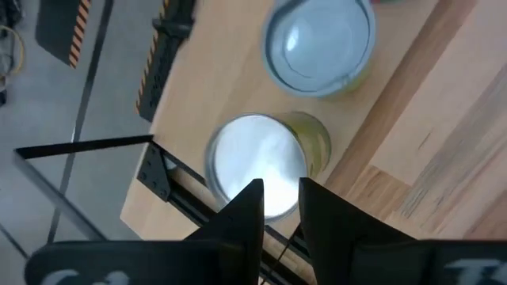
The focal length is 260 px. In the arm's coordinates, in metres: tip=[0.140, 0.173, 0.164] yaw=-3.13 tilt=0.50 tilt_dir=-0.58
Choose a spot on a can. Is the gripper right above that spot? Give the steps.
Can: at (272, 147)
Spot straight below the gripper: (320, 162)
Error right in the picture: about -0.012 m
Error up in the picture: about 0.016 m
Picture right, in the arm's axes = (cos(yaw), sin(yaw)) = (cos(-3.13), sin(-3.13)) = (-1.000, -0.012)
Picture up, in the arm's axes = (-sin(yaw), cos(yaw)) = (0.012, -1.000)
Move = error right * picture right + error up * picture up = -0.012 * (-1.000, -0.012) + 0.016 * (0.012, -1.000) = (0.012, -0.016) m
New position = tip + move = (0.140, 0.173) + (0.012, -0.016) = (0.152, 0.157) m
Distance to move = sqrt(0.012^2 + (-0.016)^2) = 0.02000 m
Lined up (within 0.02 m)? 0.02000 >= 0.02, so no
